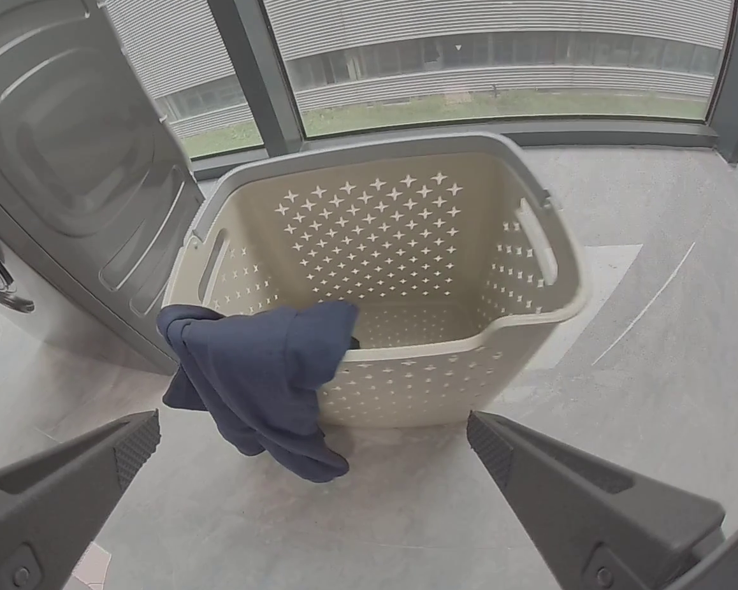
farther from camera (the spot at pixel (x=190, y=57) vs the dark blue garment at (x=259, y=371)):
the spot at pixel (x=190, y=57)
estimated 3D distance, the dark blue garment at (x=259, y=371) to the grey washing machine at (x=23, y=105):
458 millimeters
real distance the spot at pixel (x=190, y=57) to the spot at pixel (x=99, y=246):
659 millimeters
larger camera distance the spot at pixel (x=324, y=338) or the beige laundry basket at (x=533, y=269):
the beige laundry basket at (x=533, y=269)
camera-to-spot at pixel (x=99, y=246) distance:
398 millimeters
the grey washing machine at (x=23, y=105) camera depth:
232 millimeters
